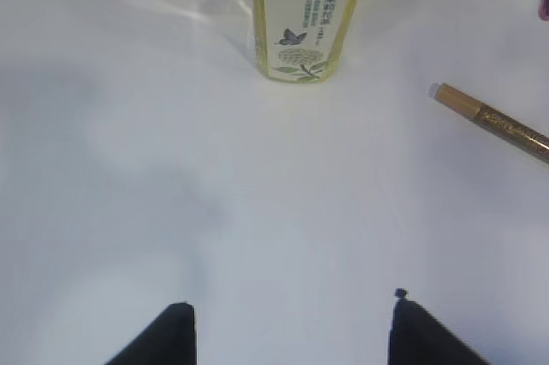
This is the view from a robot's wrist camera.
Which direction, right or left from the camera's perspective, does the gold glue pen near (516, 134) travel if someone pushes it directly toward the bottle near (303, 27)?
Left.
If the bottle near (303, 27) slid into the gold glue pen near (516, 134), which way would the gold glue pen near (516, 134) get knocked from the camera's view, right or left?
Right.
